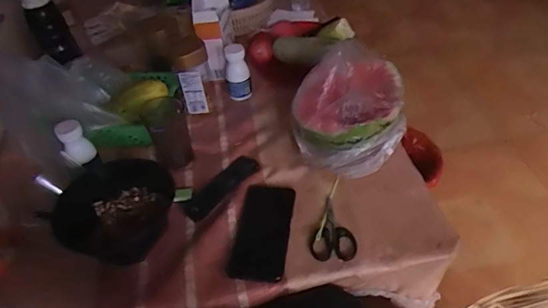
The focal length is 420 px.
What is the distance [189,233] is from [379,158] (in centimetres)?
30.7

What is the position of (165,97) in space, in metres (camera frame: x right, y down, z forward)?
(-0.186, -0.098, 0.724)

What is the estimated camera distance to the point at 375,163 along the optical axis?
640mm

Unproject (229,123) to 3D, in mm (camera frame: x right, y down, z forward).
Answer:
(-87, -60, 815)

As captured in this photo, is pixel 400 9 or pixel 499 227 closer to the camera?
pixel 499 227

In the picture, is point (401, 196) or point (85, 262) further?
point (401, 196)

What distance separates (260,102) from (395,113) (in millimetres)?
300

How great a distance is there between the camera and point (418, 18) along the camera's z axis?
1759 millimetres

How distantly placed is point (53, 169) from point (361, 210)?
49.2 centimetres

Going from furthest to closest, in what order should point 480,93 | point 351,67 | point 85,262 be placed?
1. point 480,93
2. point 351,67
3. point 85,262

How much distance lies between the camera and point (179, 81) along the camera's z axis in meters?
0.79

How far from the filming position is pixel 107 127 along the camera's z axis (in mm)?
737

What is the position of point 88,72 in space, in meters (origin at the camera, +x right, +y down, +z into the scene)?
(-0.354, -0.156, 0.805)

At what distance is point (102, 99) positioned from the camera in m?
0.80

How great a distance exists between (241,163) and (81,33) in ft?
2.02

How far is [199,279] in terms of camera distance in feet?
1.88

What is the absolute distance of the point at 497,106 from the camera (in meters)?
1.42

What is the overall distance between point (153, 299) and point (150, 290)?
1.4cm

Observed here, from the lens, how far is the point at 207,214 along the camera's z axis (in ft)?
2.08

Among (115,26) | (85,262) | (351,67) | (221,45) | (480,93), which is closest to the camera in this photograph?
(85,262)

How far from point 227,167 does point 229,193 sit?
0.07 meters

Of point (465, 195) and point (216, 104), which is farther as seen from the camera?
point (465, 195)

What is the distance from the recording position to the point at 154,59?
97.3 centimetres
